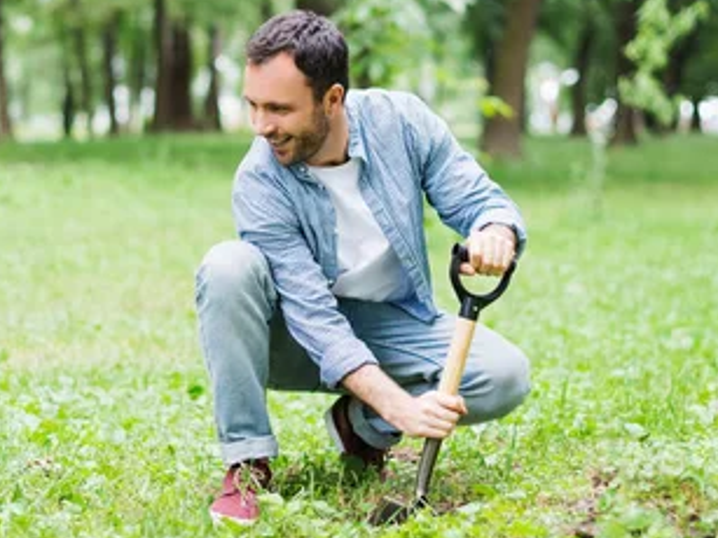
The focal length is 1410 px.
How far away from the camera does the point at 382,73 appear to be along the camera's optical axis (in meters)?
10.6

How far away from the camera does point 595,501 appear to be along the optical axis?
150 inches

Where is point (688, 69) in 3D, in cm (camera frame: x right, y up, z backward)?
(959, 583, -4166)

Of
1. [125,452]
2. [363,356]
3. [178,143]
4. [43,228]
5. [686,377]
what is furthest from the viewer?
[178,143]

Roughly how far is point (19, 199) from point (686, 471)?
11640mm

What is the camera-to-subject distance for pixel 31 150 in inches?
826

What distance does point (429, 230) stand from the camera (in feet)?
39.4

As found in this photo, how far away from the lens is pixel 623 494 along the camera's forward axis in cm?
373

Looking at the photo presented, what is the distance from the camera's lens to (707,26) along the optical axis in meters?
37.2

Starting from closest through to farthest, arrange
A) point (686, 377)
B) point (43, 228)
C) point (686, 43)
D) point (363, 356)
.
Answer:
point (363, 356) → point (686, 377) → point (43, 228) → point (686, 43)

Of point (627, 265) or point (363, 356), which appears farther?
point (627, 265)

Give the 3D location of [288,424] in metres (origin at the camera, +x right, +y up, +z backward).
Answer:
(-0.27, -0.60, -5.39)

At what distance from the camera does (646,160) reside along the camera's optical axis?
24.6m

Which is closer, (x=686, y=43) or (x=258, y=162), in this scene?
(x=258, y=162)

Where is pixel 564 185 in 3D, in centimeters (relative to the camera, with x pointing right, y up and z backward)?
(261, 105, -1805)

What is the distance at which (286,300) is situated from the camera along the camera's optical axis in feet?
13.3

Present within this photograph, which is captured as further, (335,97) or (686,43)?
(686,43)

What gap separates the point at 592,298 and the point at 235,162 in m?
11.8

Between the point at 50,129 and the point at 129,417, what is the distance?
6851cm

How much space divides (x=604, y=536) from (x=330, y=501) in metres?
1.14

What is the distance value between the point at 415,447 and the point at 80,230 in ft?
26.2

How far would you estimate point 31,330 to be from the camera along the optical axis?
7.31m

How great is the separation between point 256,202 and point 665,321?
3981mm
